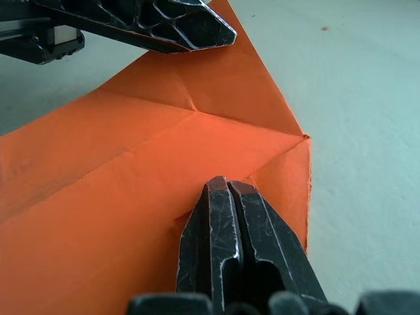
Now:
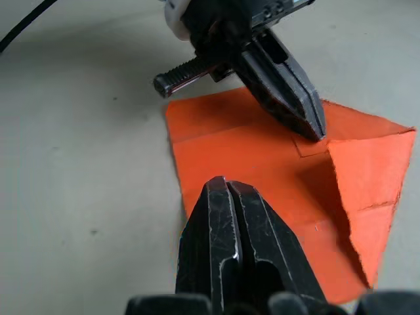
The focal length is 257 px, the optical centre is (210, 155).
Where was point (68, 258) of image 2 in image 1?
out of view
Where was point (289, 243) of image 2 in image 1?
on the gripper
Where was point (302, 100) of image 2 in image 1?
moved
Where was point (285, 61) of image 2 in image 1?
moved
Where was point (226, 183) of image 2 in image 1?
on the gripper
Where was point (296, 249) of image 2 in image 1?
on the gripper
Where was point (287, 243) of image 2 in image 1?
on the gripper
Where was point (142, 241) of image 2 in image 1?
out of view
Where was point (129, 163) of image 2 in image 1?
out of view
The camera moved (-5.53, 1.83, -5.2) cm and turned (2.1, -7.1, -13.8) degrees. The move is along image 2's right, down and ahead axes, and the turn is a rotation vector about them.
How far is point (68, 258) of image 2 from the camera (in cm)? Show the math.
Match in image 1: out of view, so can't triangulate
Depth ~ 13.4 cm
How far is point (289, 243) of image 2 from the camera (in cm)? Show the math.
Match in image 1: it moves with the camera, so can't triangulate
Depth ~ 6.5 cm
